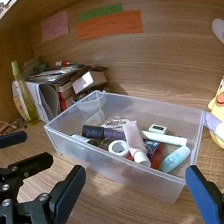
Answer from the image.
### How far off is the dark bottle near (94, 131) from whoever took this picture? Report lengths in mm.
281 mm

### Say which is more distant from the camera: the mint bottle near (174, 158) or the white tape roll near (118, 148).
The white tape roll

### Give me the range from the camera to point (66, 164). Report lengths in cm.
27 cm

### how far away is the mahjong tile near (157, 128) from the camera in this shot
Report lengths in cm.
28 cm

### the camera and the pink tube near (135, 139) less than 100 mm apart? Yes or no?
No

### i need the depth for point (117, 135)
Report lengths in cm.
28 cm

